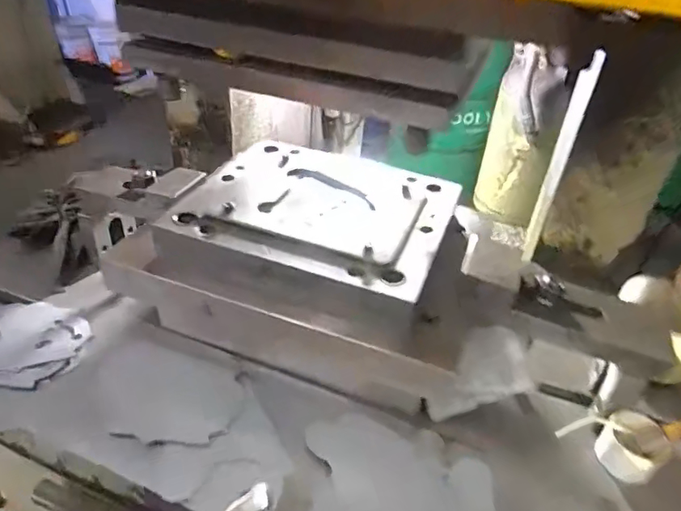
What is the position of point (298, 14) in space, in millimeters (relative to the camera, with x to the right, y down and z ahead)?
(-31, -182, 391)

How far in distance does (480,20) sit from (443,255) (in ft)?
1.017

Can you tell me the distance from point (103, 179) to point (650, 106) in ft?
2.780

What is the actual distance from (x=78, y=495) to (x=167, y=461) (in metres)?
0.301

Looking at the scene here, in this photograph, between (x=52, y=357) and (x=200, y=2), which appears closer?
(x=200, y=2)

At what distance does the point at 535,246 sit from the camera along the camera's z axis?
956 mm

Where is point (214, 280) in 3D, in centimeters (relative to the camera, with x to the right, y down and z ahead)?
(-14.6, 2.9, 60.3)

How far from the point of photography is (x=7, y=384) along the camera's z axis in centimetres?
65.1

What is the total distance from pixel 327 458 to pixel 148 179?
0.465 metres

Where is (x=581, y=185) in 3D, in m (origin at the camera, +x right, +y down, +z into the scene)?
(0.405, -0.118, 0.872)

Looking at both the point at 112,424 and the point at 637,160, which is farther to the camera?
the point at 637,160

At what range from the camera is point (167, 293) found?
0.615m

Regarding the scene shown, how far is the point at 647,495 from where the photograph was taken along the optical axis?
0.594m

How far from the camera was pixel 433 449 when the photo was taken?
61.9 centimetres

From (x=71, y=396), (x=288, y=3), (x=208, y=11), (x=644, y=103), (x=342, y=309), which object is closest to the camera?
(x=288, y=3)

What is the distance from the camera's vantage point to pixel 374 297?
21.34 inches

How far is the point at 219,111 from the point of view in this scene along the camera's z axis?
3.430 feet

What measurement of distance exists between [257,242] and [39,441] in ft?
1.314

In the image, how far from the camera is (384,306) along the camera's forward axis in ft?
1.769

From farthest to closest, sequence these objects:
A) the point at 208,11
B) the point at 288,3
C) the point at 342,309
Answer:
the point at 342,309, the point at 208,11, the point at 288,3

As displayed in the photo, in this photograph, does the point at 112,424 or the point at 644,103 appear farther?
the point at 644,103

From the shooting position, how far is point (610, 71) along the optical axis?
788mm

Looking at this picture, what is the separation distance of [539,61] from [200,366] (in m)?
1.214
